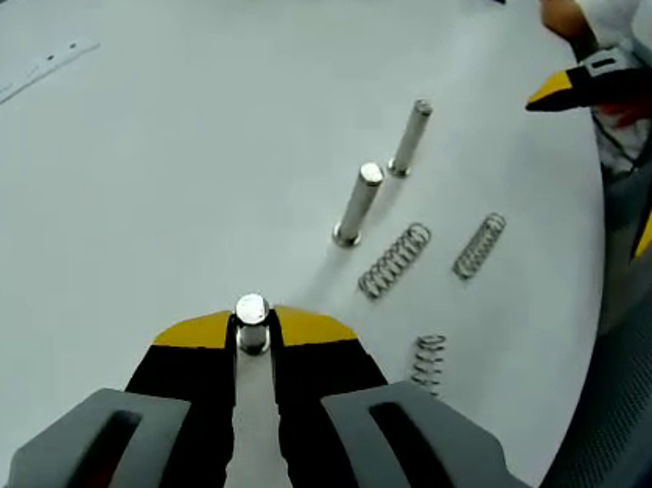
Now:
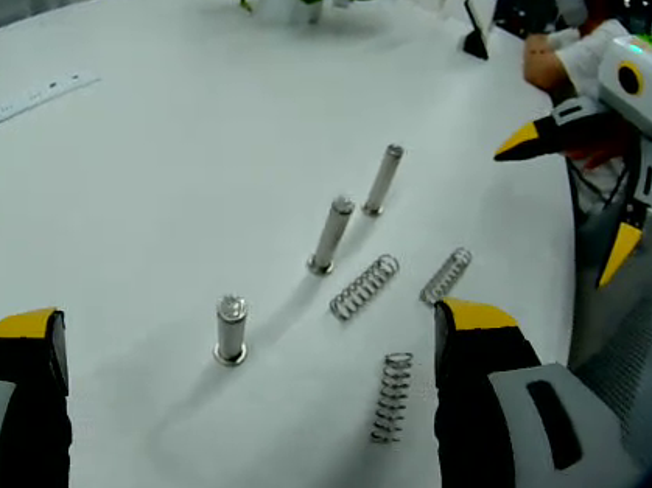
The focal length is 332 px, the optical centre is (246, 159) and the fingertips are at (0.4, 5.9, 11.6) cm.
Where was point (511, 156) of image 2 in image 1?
[543, 106]
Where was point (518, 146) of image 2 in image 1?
[551, 96]
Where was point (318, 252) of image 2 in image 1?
[344, 223]
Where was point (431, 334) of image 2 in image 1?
[465, 311]
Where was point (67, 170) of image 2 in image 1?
[71, 147]
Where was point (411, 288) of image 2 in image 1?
[444, 259]
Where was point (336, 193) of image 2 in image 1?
[361, 158]
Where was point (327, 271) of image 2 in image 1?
[354, 243]
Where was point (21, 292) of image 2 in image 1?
[38, 291]
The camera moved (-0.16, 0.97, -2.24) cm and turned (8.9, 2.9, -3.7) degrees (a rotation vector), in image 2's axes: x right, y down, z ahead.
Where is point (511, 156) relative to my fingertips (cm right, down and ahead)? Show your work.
Match in image 1: (543, 106)
Lens distortion: too large to triangulate
Depth ≈ 22.2 cm
Right of the camera ≈ 23.2 cm
Down from the camera ≈ -0.3 cm
From the fingertips = (right, down, depth) - fingertips = (23.2, -0.3, 22.2) - (0.4, 5.9, 11.6) = (22.8, -6.2, 10.6) cm
Would closing now pinch that exact spot? no
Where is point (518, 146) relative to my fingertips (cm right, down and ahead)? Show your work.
Match in image 1: (551, 96)
Lens distortion: too large to triangulate
Depth ≈ 21.3 cm
Right of the camera ≈ 23.4 cm
Down from the camera ≈ -1.1 cm
From the fingertips = (right, down, depth) - fingertips = (23.4, -1.1, 21.3) - (0.4, 5.9, 11.6) = (23.0, -7.0, 9.7) cm
Would closing now pinch that exact spot? no
